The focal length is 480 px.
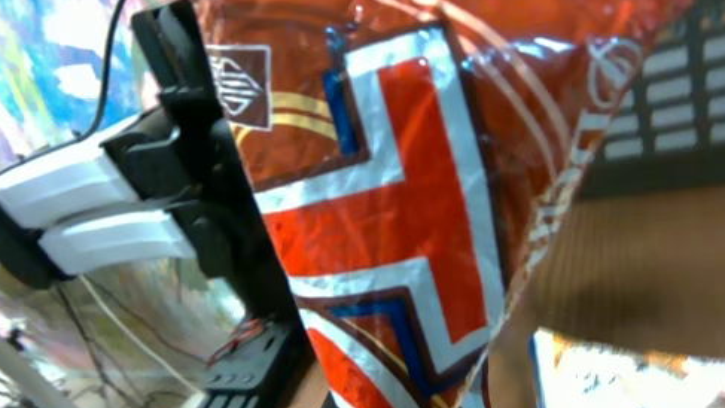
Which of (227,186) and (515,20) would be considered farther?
(227,186)

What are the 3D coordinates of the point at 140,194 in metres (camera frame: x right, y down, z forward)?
(-0.171, -0.007, 0.378)

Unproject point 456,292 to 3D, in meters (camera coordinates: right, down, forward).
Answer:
(0.013, 0.012, 0.064)

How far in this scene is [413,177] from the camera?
2.44 inches

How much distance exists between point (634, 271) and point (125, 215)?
1.308 feet

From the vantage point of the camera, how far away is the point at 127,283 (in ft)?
4.411

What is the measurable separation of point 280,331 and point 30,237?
0.260m

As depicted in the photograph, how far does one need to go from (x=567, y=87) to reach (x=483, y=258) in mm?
25

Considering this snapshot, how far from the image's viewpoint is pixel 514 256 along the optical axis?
65mm

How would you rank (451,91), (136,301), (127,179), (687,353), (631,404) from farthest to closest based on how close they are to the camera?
(136,301) → (127,179) → (687,353) → (631,404) → (451,91)

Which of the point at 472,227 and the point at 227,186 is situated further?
the point at 227,186

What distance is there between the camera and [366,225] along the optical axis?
0.063 m

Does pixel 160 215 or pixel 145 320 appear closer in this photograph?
pixel 160 215

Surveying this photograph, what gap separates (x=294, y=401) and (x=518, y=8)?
36.9 cm

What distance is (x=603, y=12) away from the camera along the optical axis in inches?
2.56

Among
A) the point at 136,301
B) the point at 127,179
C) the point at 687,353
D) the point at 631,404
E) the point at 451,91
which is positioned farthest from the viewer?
the point at 136,301

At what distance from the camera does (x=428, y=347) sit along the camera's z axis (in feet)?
0.208

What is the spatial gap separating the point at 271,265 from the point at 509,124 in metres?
0.385

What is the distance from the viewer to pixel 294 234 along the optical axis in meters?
0.064

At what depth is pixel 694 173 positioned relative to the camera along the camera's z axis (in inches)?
14.41

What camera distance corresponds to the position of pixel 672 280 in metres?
0.316

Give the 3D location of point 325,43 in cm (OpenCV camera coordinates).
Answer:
(-0.5, -2.0, 6.2)

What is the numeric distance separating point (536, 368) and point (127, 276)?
1.317m
